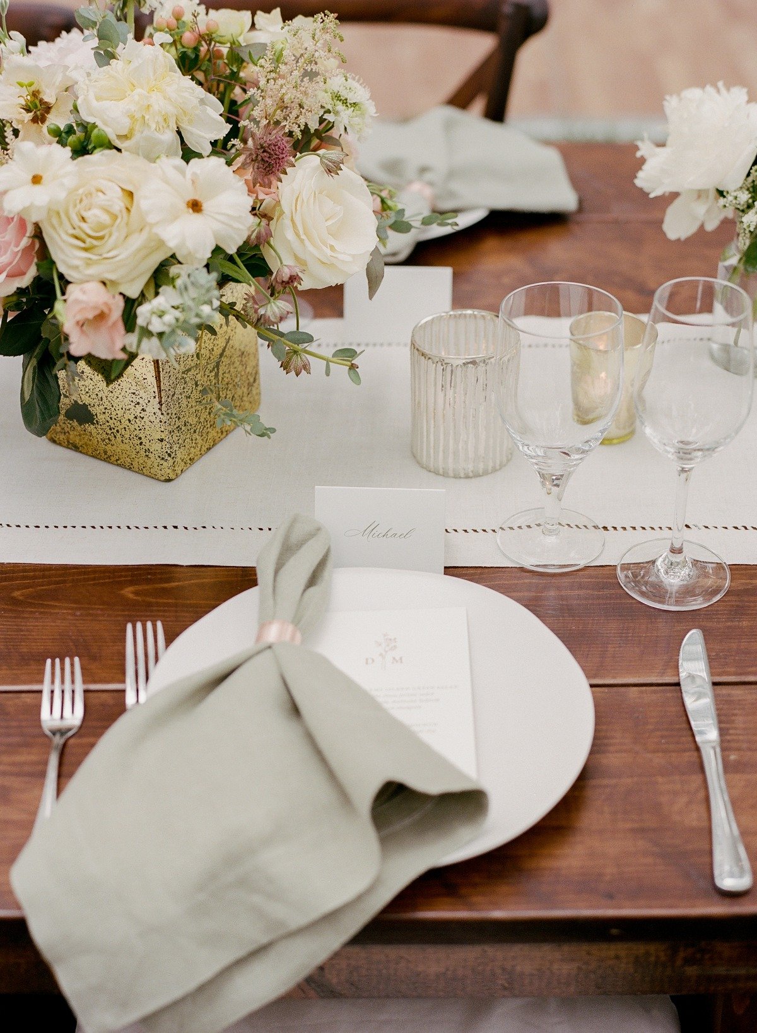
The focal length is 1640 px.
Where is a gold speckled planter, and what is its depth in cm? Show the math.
Pixel: (163, 404)
Edges: (66, 447), (256, 358)
Apparent span = √((256 - 66)² + (447 - 358)²) = 210 px
Real span ≈ 15.3 cm
Depth = focal length · real span / apparent span = 1640 · 15.3 / 210 = 119.5 cm
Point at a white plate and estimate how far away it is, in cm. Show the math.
Pixel: (501, 679)
Edges: (238, 595), (591, 741)
Apparent span = √((591 - 238)² + (741 - 595)²) = 382 px
Real span ≈ 23.1 cm
Depth = focal length · real span / apparent span = 1640 · 23.1 / 382 = 99.2 cm
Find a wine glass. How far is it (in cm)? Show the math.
Pixel: (689, 423)
Edges: (670, 609), (704, 280)
Apparent span = √((704 - 670)² + (609 - 280)²) = 331 px
Real span ≈ 21.1 cm
Depth = focal length · real span / apparent span = 1640 · 21.1 / 331 = 104.5 cm
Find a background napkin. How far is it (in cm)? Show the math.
Pixel: (467, 163)
Edges: (361, 142), (575, 190)
Apparent span = √((575 - 361)² + (190 - 142)²) = 219 px
Real span ≈ 20.9 cm
Depth = focal length · real span / apparent span = 1640 · 20.9 / 219 = 156.5 cm
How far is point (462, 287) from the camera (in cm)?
145.0
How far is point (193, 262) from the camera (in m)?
1.032
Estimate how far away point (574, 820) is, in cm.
93.3
